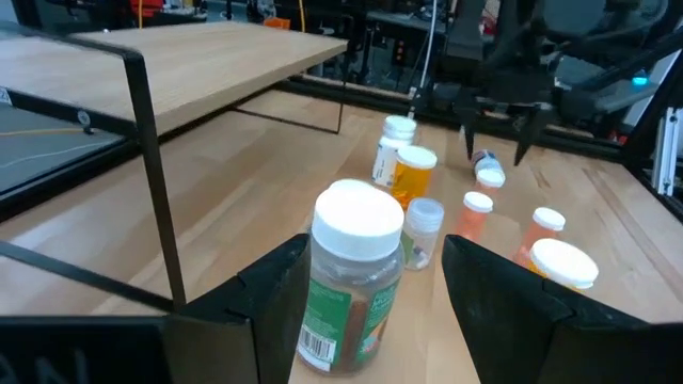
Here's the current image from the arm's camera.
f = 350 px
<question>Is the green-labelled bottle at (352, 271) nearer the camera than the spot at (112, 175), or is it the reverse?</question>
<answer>The green-labelled bottle at (352, 271).</answer>
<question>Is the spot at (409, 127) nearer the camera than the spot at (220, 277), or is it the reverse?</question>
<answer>The spot at (220, 277).</answer>
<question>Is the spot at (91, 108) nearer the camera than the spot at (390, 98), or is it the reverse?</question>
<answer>The spot at (91, 108).</answer>
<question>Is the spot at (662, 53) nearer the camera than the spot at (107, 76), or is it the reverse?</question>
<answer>The spot at (107, 76).</answer>
